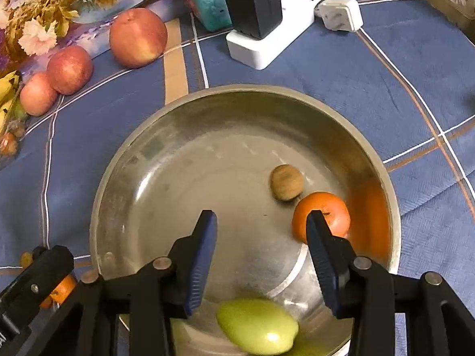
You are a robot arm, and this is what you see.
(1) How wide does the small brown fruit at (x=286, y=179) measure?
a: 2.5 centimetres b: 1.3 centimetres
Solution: a
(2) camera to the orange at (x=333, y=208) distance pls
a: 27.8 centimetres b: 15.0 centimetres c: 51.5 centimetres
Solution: b
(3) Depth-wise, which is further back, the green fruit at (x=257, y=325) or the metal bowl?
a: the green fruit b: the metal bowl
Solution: b
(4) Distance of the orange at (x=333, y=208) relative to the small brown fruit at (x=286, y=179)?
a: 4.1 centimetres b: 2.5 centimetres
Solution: a
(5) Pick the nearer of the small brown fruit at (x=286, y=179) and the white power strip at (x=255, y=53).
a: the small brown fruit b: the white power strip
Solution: a
